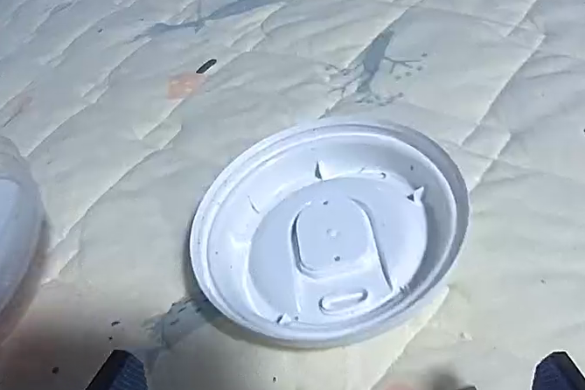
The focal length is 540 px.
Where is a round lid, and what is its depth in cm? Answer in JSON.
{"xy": [323, 236], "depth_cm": 19.2}
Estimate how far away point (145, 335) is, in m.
0.18
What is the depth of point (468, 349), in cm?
16.0
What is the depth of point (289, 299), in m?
0.18
